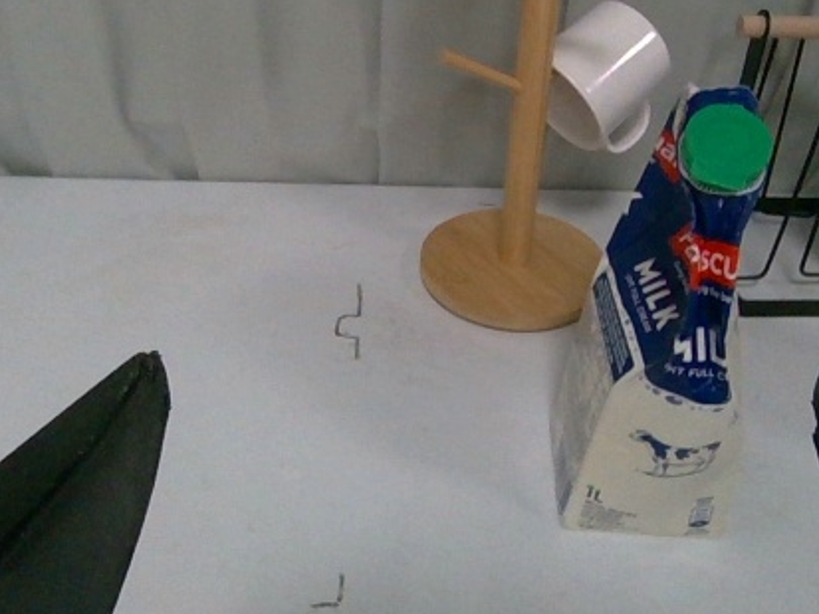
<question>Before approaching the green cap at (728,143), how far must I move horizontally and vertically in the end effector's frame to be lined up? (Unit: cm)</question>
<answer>right: 10.5 cm, then down: 5.3 cm</answer>
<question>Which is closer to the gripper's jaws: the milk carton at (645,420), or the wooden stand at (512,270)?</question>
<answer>the milk carton</answer>
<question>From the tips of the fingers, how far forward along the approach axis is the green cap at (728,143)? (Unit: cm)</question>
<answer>17.1 cm</answer>
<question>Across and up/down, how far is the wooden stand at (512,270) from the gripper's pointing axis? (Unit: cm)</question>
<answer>right: 6.3 cm, then down: 23.5 cm</answer>
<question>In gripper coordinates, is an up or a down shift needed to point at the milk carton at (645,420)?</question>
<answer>down</answer>
